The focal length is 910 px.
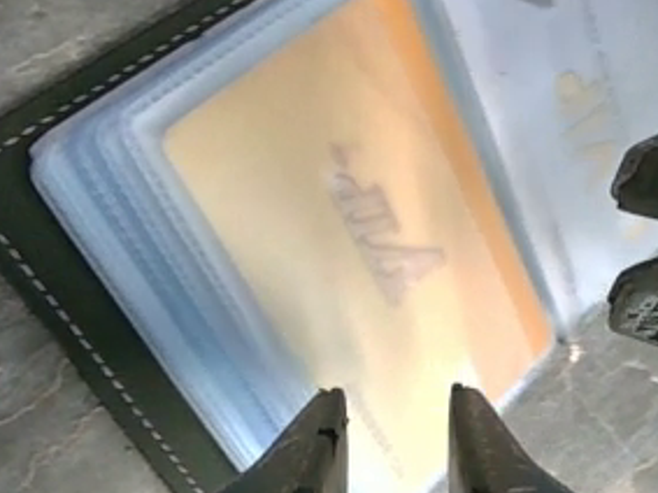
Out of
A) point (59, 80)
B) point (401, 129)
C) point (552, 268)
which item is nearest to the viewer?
point (59, 80)

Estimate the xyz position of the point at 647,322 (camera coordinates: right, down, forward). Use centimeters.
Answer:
(5.1, 1.2, 14.3)

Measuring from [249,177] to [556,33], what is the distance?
2.87 inches

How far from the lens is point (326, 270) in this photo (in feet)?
0.531

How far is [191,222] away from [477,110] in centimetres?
6.1

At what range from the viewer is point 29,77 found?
0.142 metres

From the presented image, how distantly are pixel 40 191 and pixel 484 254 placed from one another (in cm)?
8.5

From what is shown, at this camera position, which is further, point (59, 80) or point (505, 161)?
point (505, 161)

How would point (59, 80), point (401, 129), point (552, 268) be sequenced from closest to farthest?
1. point (59, 80)
2. point (401, 129)
3. point (552, 268)

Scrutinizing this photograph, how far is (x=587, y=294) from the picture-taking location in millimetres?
200

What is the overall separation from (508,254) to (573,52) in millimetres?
43

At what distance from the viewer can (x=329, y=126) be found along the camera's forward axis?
15.7cm

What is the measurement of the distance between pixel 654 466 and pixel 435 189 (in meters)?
0.117

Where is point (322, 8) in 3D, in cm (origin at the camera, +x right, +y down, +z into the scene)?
(-0.1, -3.9, 15.4)

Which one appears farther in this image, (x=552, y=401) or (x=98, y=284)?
(x=552, y=401)

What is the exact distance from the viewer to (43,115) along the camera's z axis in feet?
0.459

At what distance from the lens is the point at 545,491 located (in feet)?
0.322

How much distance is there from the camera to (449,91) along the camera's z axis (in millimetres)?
170

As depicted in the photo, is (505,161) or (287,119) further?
(505,161)

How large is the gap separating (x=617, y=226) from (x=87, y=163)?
0.118 m

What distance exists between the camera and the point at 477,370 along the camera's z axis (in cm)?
18.3

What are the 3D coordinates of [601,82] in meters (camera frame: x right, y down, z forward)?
(0.058, -0.035, 0.191)

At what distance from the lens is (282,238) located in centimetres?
15.6
